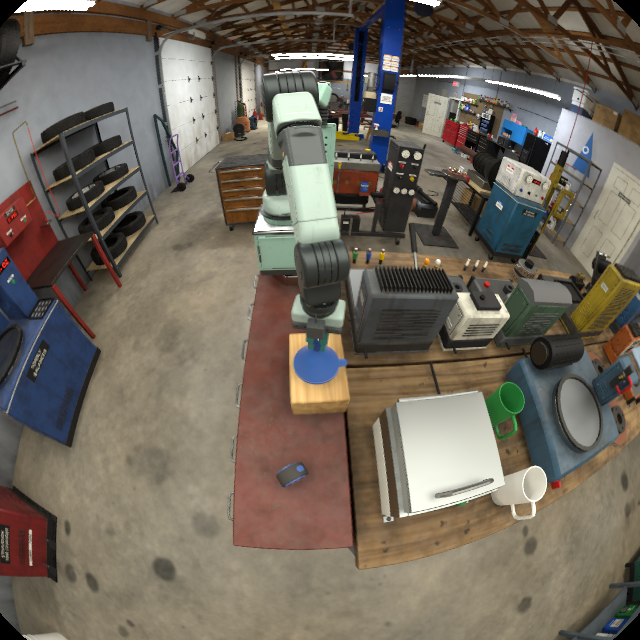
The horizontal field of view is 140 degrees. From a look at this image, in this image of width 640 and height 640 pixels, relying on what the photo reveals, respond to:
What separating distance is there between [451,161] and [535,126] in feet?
9.634

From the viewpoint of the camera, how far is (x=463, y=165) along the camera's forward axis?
19.187 ft

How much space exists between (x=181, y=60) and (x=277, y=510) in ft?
22.262

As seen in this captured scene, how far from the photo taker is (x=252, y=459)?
22.38 inches

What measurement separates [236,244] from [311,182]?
258.9 cm

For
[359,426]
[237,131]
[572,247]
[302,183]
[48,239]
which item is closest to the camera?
[302,183]

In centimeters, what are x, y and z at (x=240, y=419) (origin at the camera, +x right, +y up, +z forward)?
(-20.9, -26.2, 63.3)

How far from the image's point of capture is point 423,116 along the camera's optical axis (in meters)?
10.137

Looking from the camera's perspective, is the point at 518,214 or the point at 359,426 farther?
the point at 518,214

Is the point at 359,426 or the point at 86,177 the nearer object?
the point at 359,426

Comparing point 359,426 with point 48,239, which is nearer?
point 359,426

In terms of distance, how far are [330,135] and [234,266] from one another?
1.962 meters

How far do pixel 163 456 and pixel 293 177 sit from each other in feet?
5.712

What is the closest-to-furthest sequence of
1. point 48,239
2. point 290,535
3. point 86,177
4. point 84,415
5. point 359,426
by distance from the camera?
point 290,535 → point 359,426 → point 84,415 → point 48,239 → point 86,177

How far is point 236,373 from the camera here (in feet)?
5.676

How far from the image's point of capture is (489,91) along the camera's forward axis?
507.5 centimetres

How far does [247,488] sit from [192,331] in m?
1.682

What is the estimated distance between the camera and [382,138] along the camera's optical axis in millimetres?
3878

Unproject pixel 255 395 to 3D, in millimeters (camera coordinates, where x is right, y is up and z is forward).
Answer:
(-176, -206, 680)

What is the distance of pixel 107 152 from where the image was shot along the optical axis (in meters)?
1.775

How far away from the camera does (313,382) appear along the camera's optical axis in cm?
60.6

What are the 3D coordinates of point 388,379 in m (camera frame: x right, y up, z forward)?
(0.214, -0.186, 0.783)

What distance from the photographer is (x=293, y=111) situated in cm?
30.8
